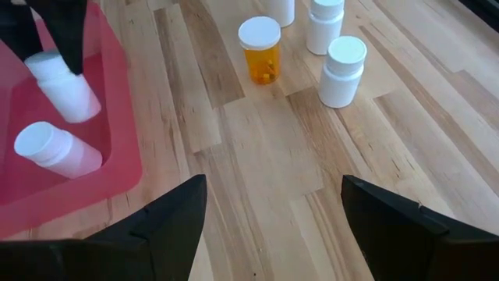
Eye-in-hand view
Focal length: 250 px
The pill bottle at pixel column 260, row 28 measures 4 centimeters across.
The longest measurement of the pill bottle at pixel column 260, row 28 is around 7 centimeters.
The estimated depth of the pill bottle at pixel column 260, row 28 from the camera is 27 centimeters.
